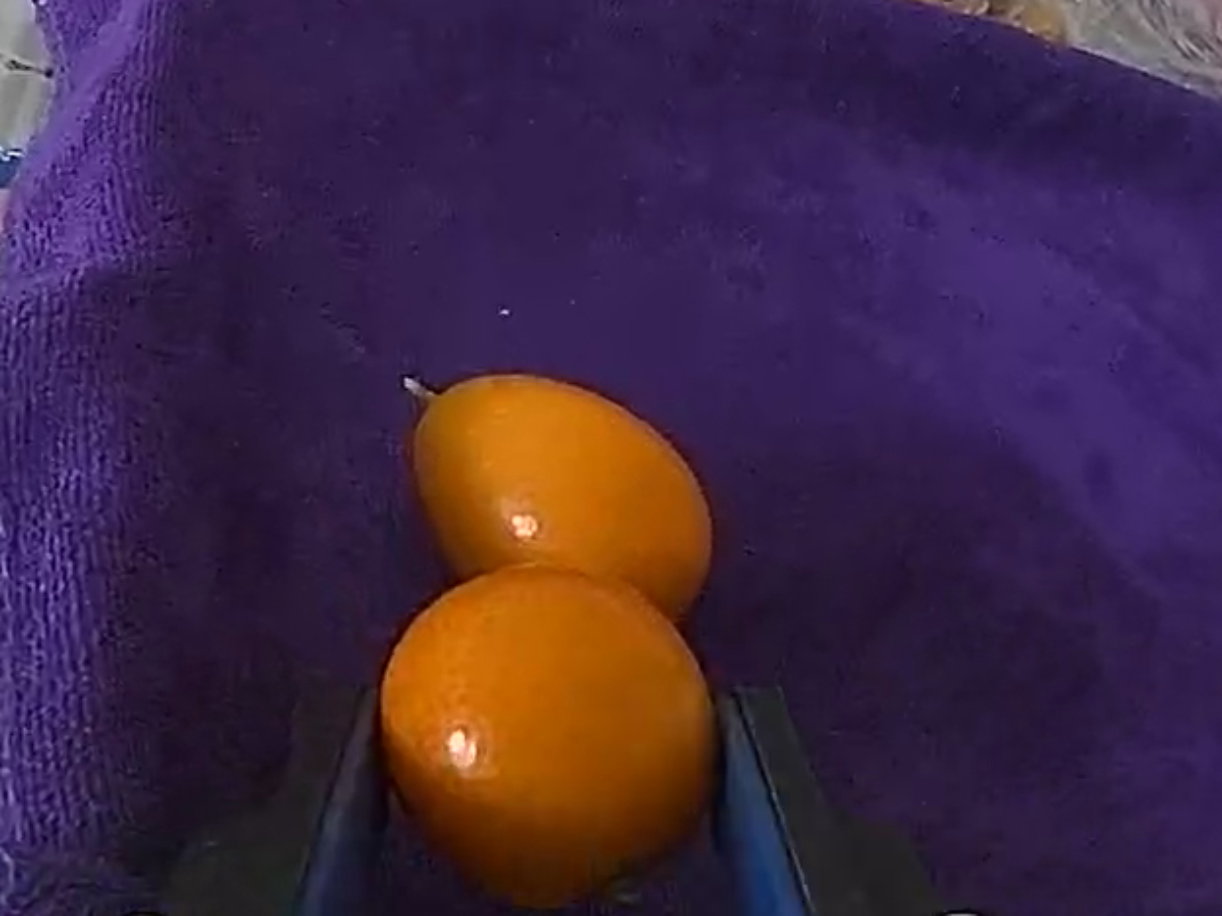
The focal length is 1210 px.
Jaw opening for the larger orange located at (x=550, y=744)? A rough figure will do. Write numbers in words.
Three centimetres
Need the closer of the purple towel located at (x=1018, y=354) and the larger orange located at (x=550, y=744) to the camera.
The larger orange
